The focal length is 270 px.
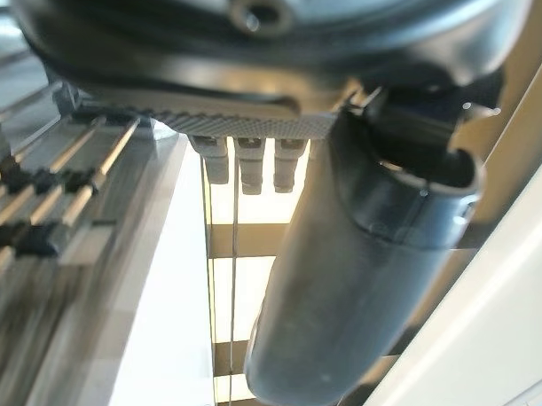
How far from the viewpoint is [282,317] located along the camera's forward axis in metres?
0.07

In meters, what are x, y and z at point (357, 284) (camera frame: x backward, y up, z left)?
(-0.059, -0.018, -0.019)

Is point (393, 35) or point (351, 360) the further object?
point (351, 360)

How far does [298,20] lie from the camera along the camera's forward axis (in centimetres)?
4.2

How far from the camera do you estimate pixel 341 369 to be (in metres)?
0.07

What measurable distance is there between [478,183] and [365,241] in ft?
0.08

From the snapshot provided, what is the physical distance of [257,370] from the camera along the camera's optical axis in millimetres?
87

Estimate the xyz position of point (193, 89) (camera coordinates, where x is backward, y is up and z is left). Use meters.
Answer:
(-0.052, 0.021, 0.014)

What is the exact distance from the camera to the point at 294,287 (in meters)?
0.07

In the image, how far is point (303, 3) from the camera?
4.1 cm

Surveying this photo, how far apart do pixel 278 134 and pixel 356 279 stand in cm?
5.0

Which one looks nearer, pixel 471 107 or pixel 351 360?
pixel 471 107

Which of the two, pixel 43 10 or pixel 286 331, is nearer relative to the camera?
pixel 43 10

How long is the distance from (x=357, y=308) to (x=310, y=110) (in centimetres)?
4.6

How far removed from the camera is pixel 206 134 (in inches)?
3.42

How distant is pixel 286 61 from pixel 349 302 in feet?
0.17

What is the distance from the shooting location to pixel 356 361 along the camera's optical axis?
0.07 metres

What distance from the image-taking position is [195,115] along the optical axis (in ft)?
0.23

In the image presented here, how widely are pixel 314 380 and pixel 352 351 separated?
18 mm

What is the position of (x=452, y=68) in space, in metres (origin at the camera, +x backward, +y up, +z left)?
(-0.046, 0.023, -0.032)

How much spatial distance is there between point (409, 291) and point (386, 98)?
4.1 centimetres
